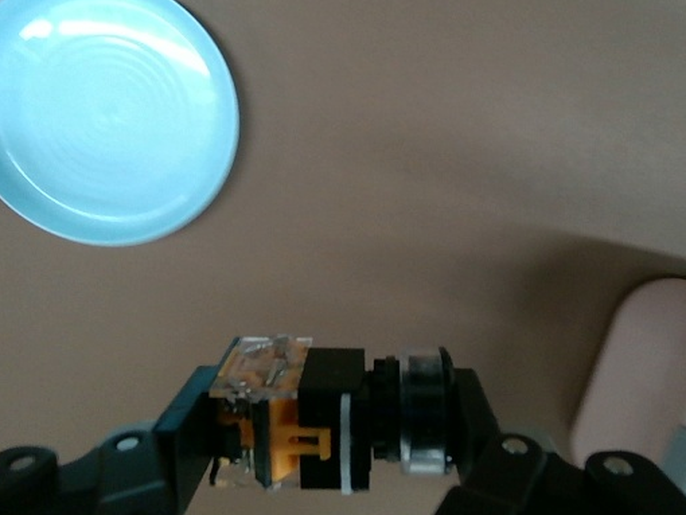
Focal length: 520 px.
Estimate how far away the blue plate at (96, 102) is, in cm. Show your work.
True size ≈ 18.3 cm
Edges: (3, 200), (189, 14)
Size in pixels = √((189 - 3)² + (200 - 14)²) = 263 px
Distance = focal length × true size / size in pixels = 520 × 18.3 / 263 = 36.2 cm
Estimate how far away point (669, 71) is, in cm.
40.5
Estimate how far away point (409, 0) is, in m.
0.375
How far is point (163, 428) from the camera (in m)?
0.120
